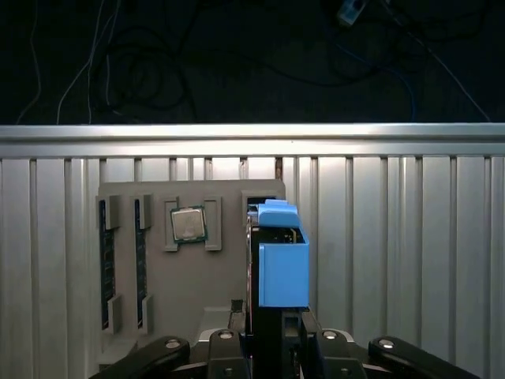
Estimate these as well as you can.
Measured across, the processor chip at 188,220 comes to 3.5 centimeters.
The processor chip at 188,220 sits 33.2 centimeters from the camera.
